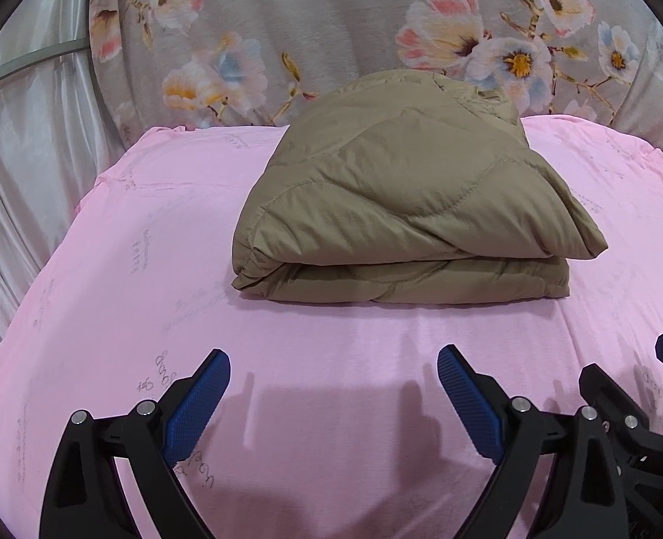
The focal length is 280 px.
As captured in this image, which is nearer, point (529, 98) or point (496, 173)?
point (496, 173)

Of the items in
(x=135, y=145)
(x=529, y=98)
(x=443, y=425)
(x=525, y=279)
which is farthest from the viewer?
(x=135, y=145)

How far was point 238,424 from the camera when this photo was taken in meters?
0.123

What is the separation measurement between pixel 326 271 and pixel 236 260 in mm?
60

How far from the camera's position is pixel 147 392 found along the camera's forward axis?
0.450 ft

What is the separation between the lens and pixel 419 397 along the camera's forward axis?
121 millimetres

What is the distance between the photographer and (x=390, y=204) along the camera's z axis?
128 mm

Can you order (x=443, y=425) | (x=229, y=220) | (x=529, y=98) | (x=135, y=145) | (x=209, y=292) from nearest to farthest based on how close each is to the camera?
1. (x=443, y=425)
2. (x=209, y=292)
3. (x=229, y=220)
4. (x=529, y=98)
5. (x=135, y=145)

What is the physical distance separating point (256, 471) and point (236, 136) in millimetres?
516

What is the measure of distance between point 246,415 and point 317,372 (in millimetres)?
46

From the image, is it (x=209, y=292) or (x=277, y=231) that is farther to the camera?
(x=209, y=292)

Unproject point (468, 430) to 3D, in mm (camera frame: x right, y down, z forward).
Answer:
(47, 55, 73)

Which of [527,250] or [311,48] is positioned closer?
[527,250]

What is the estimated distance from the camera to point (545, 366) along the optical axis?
11.2cm

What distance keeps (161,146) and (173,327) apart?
1.455 ft

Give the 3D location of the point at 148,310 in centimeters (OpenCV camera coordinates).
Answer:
(-15.8, 3.6, 19.6)

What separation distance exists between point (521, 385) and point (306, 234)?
0.142 m

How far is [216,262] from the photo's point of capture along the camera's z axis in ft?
0.759

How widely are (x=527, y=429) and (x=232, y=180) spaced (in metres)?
0.394

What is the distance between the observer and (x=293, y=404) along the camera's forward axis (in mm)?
129

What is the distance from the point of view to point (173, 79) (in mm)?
425

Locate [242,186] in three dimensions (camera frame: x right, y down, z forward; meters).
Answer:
(-0.119, -0.111, 0.340)

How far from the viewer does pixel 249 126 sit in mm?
516
